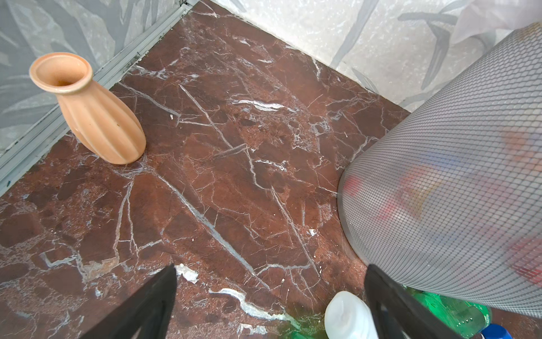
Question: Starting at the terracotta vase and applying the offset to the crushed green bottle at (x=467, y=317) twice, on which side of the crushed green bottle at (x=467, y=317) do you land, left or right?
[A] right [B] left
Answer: A

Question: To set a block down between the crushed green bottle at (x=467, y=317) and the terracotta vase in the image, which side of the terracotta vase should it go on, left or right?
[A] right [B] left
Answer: A

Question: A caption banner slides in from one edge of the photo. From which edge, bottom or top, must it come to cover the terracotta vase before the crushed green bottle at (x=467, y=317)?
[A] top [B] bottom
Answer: A

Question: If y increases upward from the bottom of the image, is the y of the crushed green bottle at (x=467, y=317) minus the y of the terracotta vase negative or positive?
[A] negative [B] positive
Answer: A

